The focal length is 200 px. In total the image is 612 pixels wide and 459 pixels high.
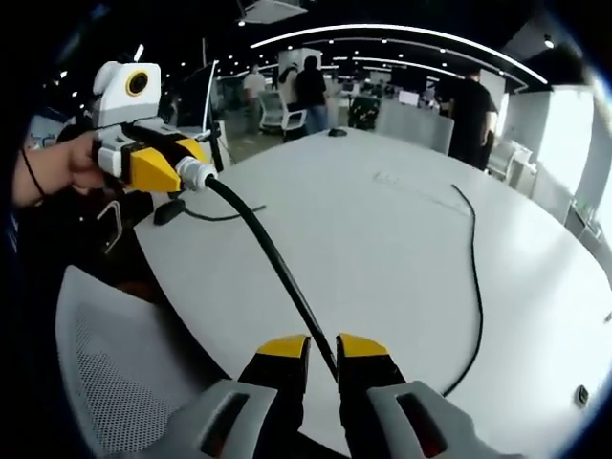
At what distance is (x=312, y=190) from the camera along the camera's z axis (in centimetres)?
49.6

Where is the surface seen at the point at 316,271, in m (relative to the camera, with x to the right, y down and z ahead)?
(0.002, 0.052, 0.312)

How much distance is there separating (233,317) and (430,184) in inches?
25.21

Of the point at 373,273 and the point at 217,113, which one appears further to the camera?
the point at 217,113

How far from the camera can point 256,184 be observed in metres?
0.527

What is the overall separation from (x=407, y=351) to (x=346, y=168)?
0.539m

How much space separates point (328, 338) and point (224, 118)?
5361mm

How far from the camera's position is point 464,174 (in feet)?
2.213

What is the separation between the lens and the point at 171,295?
10.34 inches

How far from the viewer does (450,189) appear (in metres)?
0.543

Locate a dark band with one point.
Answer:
(32, 174)

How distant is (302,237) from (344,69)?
5049 millimetres

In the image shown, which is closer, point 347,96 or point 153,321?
point 153,321

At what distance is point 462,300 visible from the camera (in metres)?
0.256

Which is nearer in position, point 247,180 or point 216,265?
point 216,265

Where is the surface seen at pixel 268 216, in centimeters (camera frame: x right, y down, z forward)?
(-9.8, -4.5, 41.7)

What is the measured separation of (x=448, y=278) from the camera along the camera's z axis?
29.1cm

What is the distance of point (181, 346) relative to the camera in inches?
8.50
